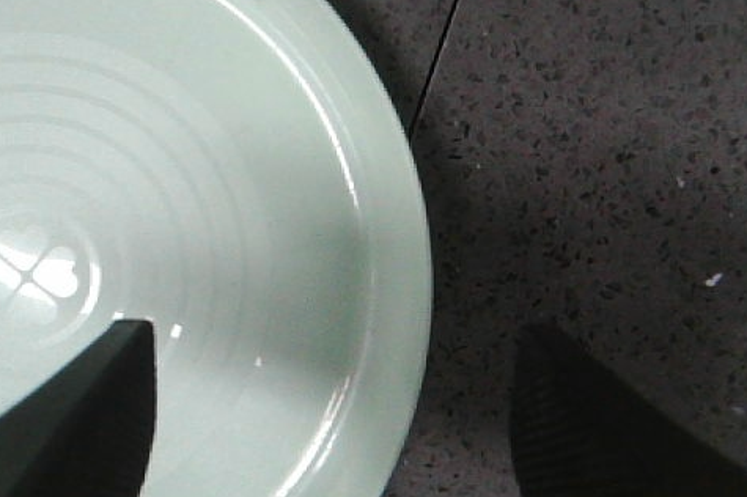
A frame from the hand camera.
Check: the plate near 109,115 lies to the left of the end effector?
yes
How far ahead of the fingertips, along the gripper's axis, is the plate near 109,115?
roughly 0.080 m
